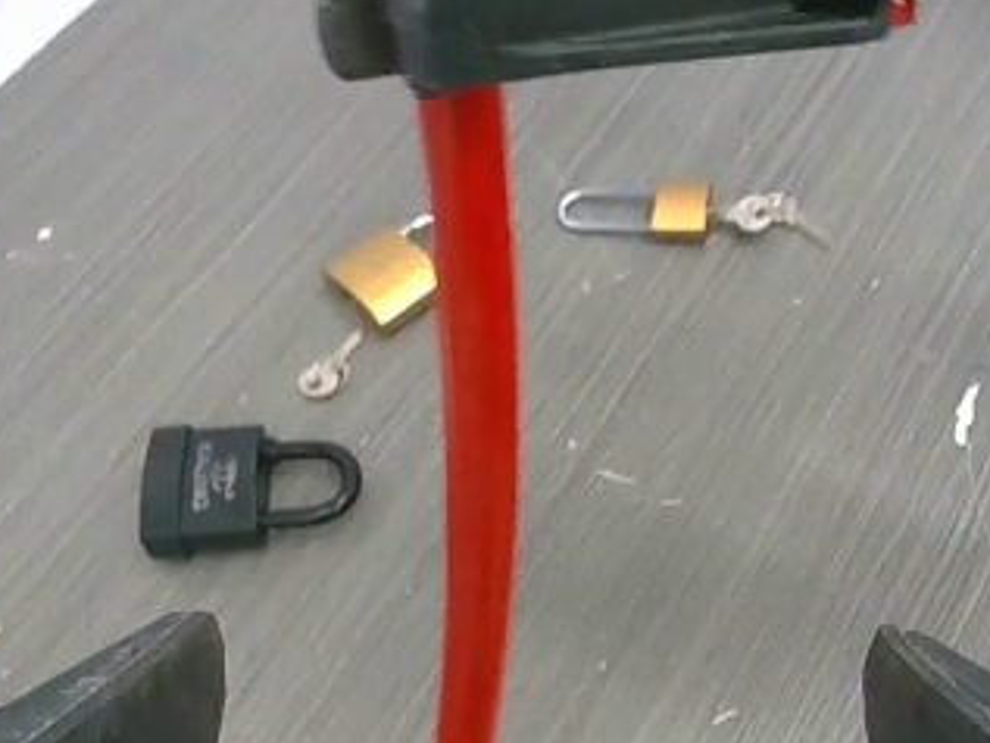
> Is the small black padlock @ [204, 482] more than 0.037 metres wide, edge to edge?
yes
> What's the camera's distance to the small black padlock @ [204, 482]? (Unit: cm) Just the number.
50.4
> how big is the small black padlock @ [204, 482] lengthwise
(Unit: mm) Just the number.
88
